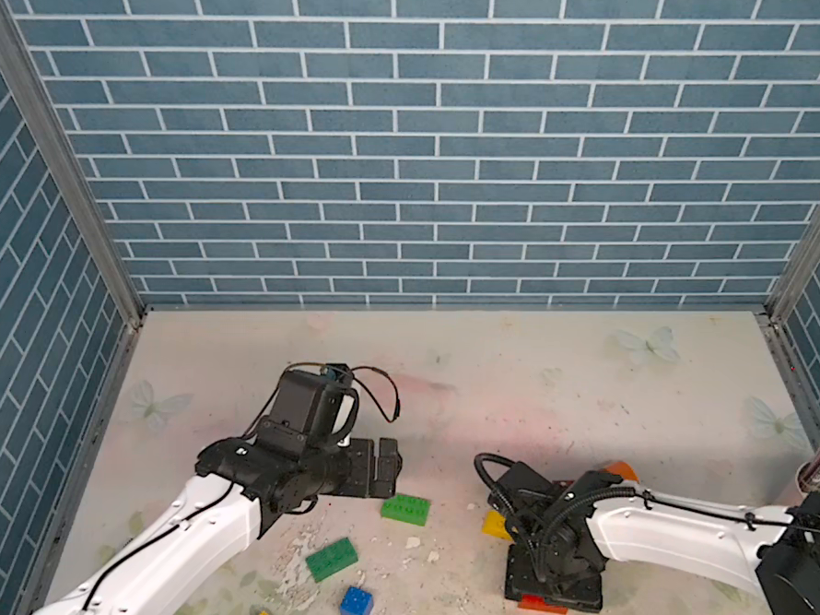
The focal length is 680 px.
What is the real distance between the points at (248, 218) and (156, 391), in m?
0.322
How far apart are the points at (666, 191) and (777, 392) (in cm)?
39.0
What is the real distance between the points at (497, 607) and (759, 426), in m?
0.529
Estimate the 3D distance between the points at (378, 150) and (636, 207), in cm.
42.8
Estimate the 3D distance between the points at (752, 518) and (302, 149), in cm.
80.0
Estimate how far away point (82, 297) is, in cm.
112.1
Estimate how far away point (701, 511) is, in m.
0.573
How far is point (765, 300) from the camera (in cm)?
127.7
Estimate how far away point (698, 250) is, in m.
1.176
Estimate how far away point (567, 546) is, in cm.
65.7
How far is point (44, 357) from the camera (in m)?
0.997
